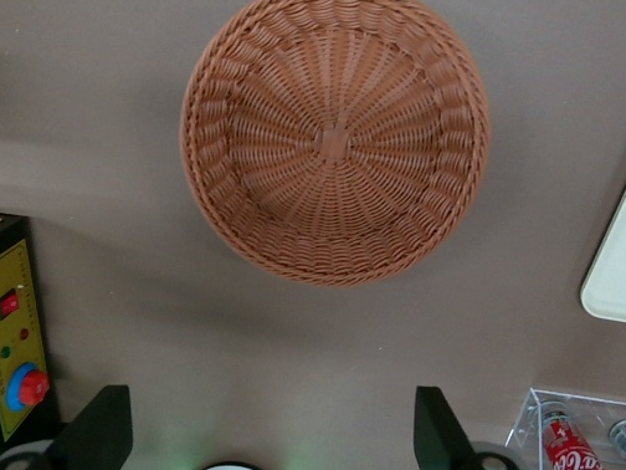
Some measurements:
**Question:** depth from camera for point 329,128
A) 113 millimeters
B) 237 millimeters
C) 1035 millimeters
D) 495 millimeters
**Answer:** D) 495 millimeters

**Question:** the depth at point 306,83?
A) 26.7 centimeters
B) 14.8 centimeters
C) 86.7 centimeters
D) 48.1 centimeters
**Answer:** D) 48.1 centimeters

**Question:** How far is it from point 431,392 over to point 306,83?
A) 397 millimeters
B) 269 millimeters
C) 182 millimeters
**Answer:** A) 397 millimeters

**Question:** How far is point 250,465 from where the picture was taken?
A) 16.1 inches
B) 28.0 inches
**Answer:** B) 28.0 inches

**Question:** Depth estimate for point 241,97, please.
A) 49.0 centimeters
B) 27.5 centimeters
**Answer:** A) 49.0 centimeters

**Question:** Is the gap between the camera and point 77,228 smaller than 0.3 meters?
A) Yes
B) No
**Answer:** B) No

